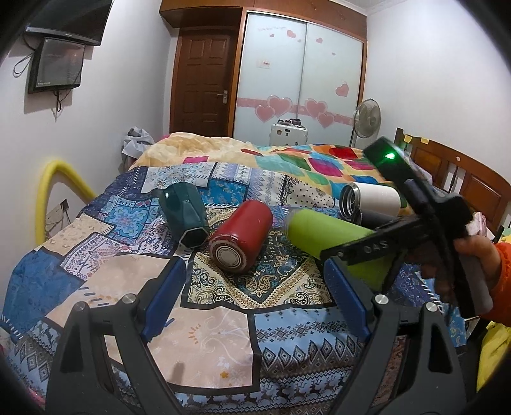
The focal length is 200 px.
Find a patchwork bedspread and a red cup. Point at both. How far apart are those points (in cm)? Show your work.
Patchwork bedspread: pixel (263, 340), depth ≈ 15.2 cm
Red cup: pixel (236, 242), depth ≈ 21.3 cm
Difference in the image plane ≈ 9.0 cm
Depth difference = 21.3 − 15.2 = 6.1 cm
Distance = √(difference in the image plane² + depth difference²) = √(9.0² + 6.1²) = 10.9 cm
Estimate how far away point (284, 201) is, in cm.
61.9
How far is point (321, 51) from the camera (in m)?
1.667
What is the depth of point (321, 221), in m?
0.256
